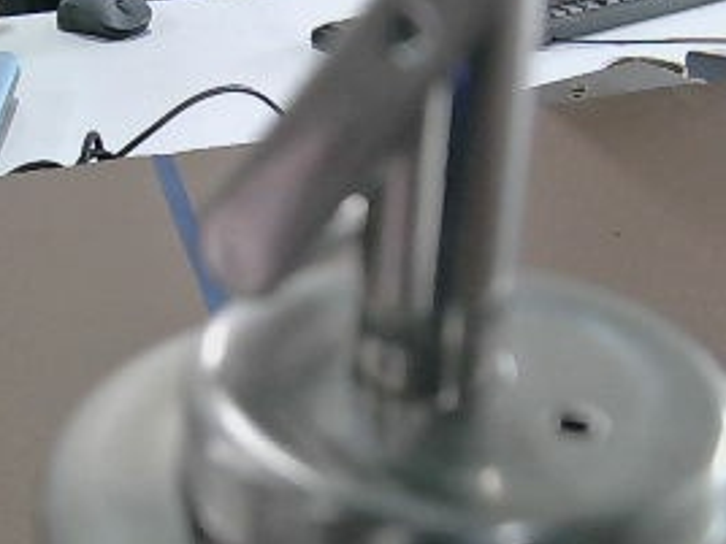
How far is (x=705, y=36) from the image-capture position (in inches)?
44.52

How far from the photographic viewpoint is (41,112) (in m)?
0.982

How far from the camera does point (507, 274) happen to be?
0.480 feet

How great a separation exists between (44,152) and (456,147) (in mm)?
815

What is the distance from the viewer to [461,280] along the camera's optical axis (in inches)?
5.53

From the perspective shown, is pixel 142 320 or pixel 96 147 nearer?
pixel 142 320

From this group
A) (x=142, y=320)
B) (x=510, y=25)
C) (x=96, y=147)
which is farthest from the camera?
(x=96, y=147)

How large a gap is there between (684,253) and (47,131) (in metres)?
0.569

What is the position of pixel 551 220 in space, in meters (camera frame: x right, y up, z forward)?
(0.081, 0.022, 0.555)

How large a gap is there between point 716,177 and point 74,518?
0.497m

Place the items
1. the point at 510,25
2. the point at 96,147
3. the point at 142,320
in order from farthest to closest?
the point at 96,147, the point at 142,320, the point at 510,25

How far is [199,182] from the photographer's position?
0.600 meters

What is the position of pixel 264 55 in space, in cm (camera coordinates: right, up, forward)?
(-8.7, 19.0, 110.2)

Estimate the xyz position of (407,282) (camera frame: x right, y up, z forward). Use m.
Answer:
(0.005, -0.001, 0.141)

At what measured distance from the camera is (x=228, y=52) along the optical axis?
1.113 m

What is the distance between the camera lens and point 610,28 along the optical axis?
45.53 inches

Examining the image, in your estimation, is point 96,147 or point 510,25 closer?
point 510,25

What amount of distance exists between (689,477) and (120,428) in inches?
2.66

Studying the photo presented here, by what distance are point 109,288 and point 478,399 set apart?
0.379 metres

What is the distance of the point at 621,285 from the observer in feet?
1.642

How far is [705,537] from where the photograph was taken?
0.137 metres
